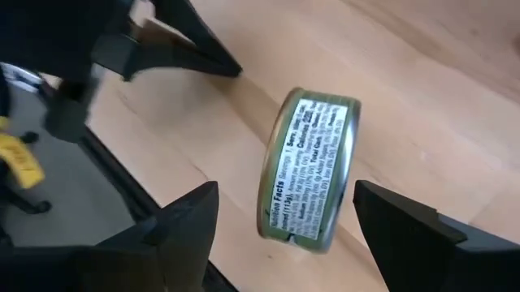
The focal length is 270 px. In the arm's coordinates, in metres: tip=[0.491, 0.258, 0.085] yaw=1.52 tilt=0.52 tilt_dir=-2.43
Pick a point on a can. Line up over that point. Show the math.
Can: pixel (307, 161)
Going straight down, the gripper lands at: (291, 192)
Error right in the picture ≈ 0.008 m
Error up in the picture ≈ 0.012 m
Picture right, in the arm's axes = (cos(yaw), sin(yaw)) = (cos(1.52), sin(1.52)) = (0.051, 0.999)
Picture up, in the arm's axes = (-sin(yaw), cos(yaw)) = (-0.999, 0.051)
Move = error right · picture right + error up · picture up = 0.008 · (0.051, 0.999) + 0.012 · (-0.999, 0.051) = (-0.012, 0.009) m
Target = tip + move = (0.491, 0.258) + (-0.012, 0.009) = (0.479, 0.267) m
Distance to move = √((-0.012)² + 0.009²) = 0.015 m
Lined up before moving (within 0.02 m)? 0.015 < 0.02, so yes
